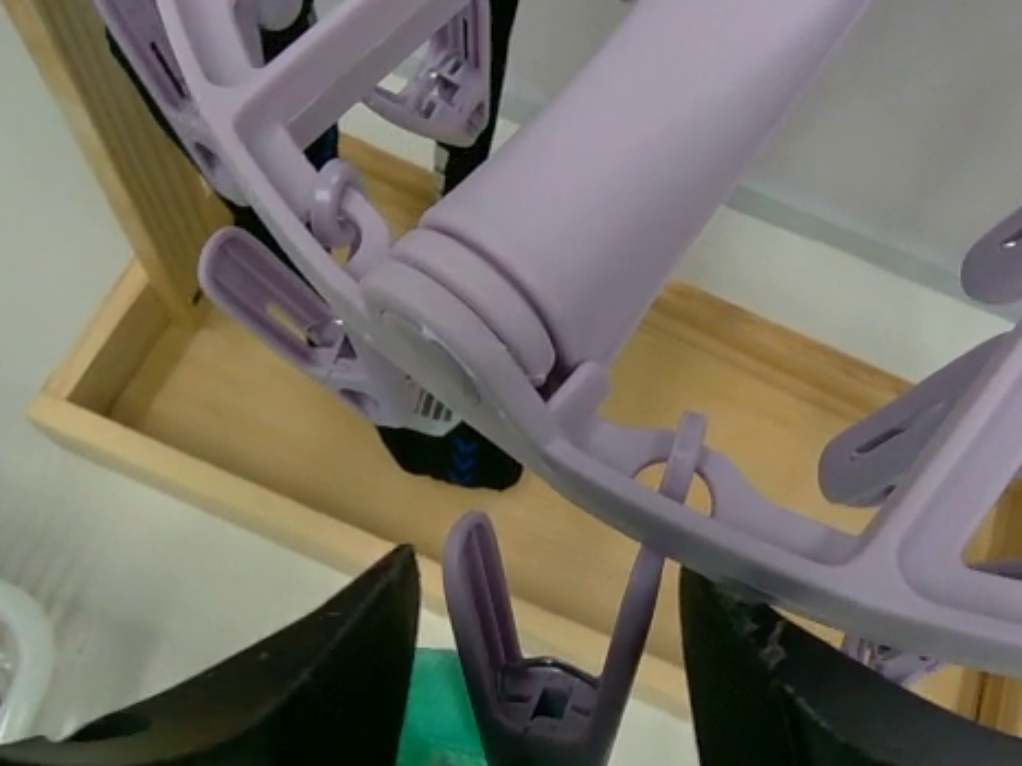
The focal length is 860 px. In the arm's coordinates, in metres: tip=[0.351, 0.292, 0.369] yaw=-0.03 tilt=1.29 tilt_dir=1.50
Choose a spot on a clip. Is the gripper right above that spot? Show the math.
Clip: at (527, 710)
Going straight down, the gripper lands at: (546, 560)
Offset right in the picture ≈ -0.002 m
Offset up in the picture ≈ -0.025 m
Picture right, in the arm's axes = (cos(yaw), sin(yaw)) = (cos(-0.03), sin(-0.03)) = (1.000, -0.030)
Picture up, in the arm's axes = (-sin(yaw), cos(yaw)) = (0.030, 1.000)
Move = offset right * picture right + offset up * picture up = -0.002 * (1.000, -0.030) + (-0.025) * (0.030, 1.000) = (-0.003, -0.025) m
New position = tip + move = (0.351, 0.292) + (-0.003, -0.025) = (0.348, 0.267) m
Length of the move = sqrt((-0.003)^2 + (-0.025)^2) = 0.025 m
Lined up (within 0.02 m)? 0.025 >= 0.02, so no
